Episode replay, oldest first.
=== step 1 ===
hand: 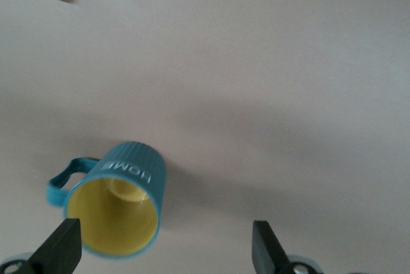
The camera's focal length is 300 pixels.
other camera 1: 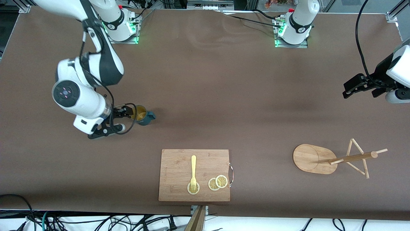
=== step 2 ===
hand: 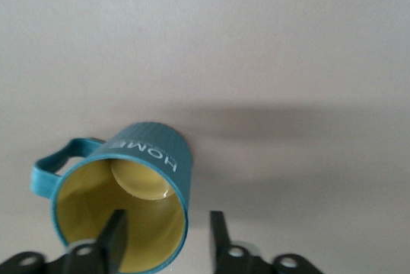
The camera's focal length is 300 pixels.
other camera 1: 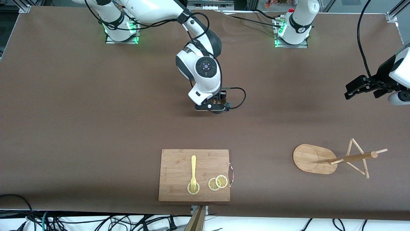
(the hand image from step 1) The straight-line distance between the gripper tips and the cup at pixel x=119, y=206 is 0.185 metres.
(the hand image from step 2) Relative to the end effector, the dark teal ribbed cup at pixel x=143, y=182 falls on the left.
